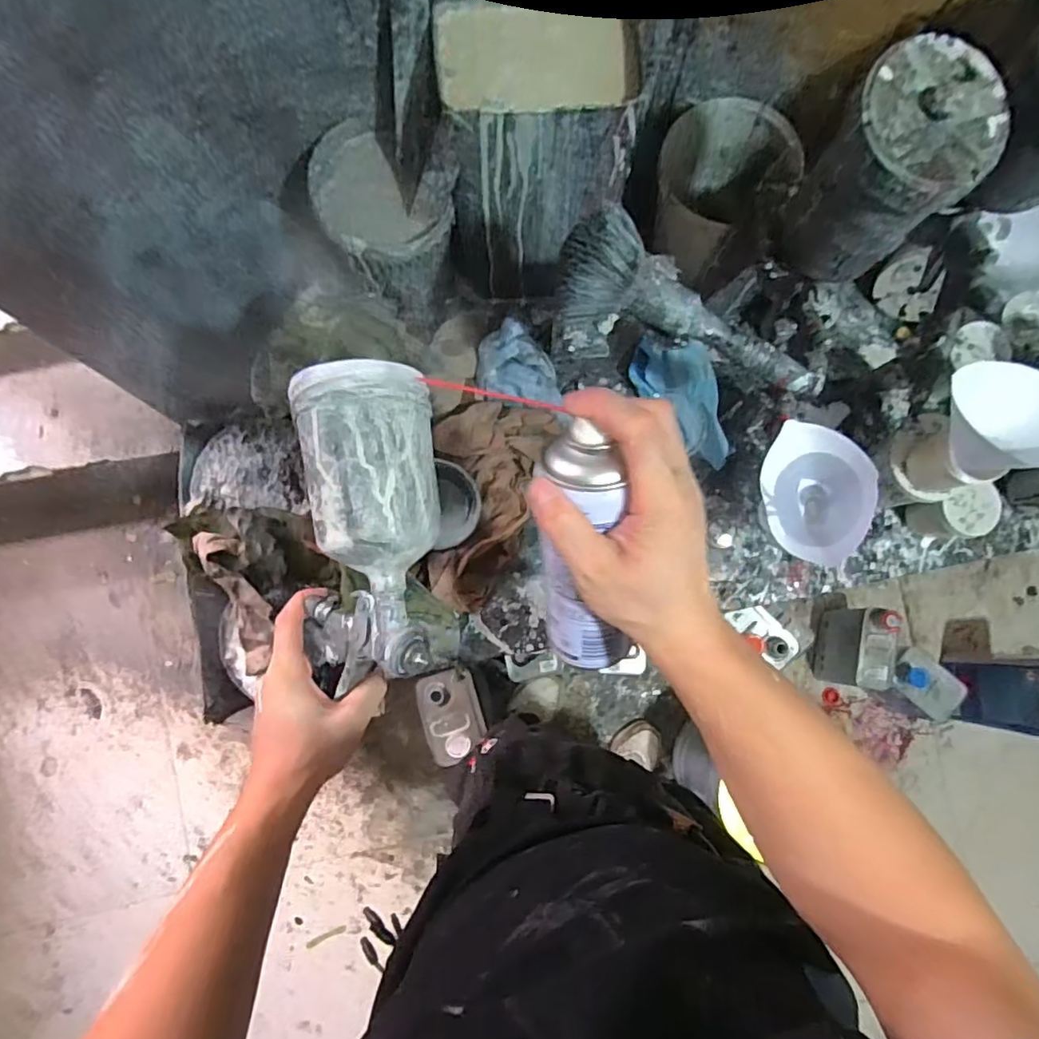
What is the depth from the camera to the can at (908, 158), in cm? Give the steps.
Opposite edges: (960, 38), (816, 282)
Real span across the view: about 20.5 cm
Apparent span = sqrt((960 - 816)^2 + (282 - 38)^2) = 283 px
Focal length: about 580 px
Depth = focal length * real span / apparent span = 580 * 20.5 / 283 = 42.0 cm
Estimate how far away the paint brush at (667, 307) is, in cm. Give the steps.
Opposite edges: (596, 208), (810, 394)
Real span across the view: about 22.7 cm
Apparent span = sqrt((810 - 596)^2 + (394 - 208)^2) = 284 px
Depth = focal length * real span / apparent span = 580 * 22.7 / 284 = 46.4 cm
